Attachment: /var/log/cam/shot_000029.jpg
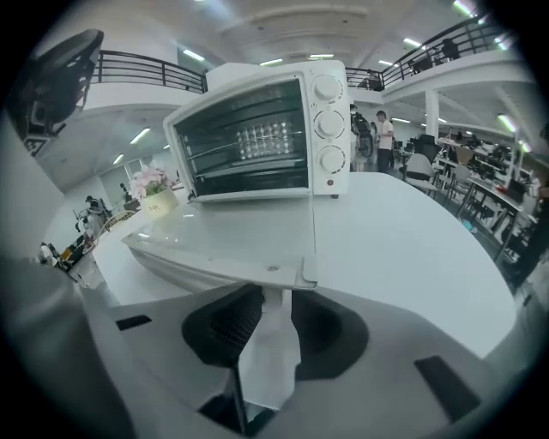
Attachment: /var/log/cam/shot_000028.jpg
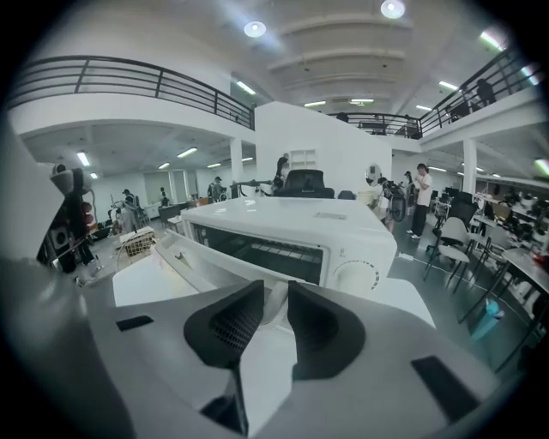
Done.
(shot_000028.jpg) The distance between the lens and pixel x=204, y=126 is 228.4cm.
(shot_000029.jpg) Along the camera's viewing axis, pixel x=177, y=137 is 26.9cm out.
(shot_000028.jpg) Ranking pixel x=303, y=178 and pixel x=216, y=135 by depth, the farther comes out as pixel x=216, y=135.
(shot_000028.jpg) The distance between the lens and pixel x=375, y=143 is 256.5cm.
